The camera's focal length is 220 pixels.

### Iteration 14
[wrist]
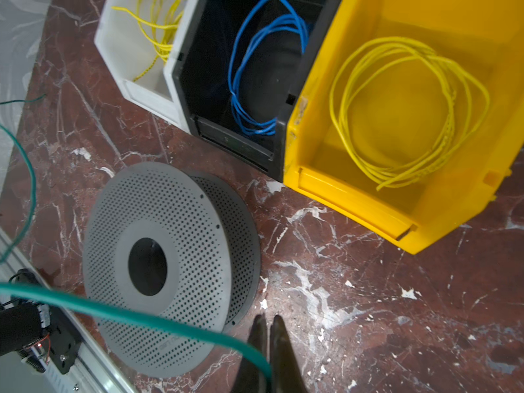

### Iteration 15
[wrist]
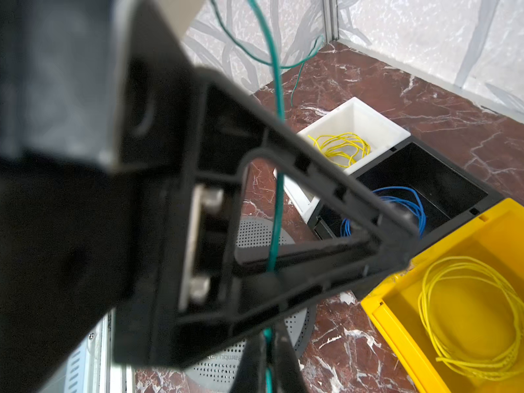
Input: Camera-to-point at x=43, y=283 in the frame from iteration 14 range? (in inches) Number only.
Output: 16.2
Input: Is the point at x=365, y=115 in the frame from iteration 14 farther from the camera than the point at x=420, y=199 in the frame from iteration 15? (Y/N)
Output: N
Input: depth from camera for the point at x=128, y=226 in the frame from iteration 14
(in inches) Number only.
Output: 9.3
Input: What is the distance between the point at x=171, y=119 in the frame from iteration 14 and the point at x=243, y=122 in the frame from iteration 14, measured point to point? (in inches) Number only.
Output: 3.3
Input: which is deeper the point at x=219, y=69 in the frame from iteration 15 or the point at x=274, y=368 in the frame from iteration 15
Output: point at x=219, y=69 in the frame from iteration 15
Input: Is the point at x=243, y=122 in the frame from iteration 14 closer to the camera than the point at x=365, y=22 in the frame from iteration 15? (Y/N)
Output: Y
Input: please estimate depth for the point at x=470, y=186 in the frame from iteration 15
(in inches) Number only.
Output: 9.8
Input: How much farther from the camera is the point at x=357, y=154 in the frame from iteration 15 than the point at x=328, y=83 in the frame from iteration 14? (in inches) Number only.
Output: 9.2
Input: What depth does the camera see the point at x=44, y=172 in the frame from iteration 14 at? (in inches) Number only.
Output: 16.4
